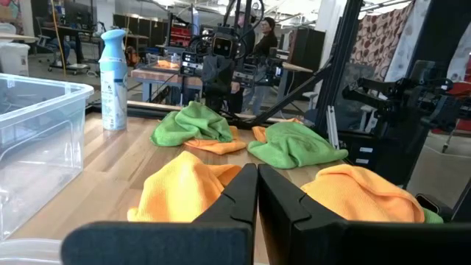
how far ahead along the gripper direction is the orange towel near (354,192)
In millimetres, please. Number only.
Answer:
213
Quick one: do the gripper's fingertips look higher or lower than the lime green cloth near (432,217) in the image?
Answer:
higher
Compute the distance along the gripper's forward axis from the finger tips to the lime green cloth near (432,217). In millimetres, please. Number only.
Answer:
197
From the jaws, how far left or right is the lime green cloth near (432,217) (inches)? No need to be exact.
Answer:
11 right
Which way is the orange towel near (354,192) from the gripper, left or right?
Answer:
right
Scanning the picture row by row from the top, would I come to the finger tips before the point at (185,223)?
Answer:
yes
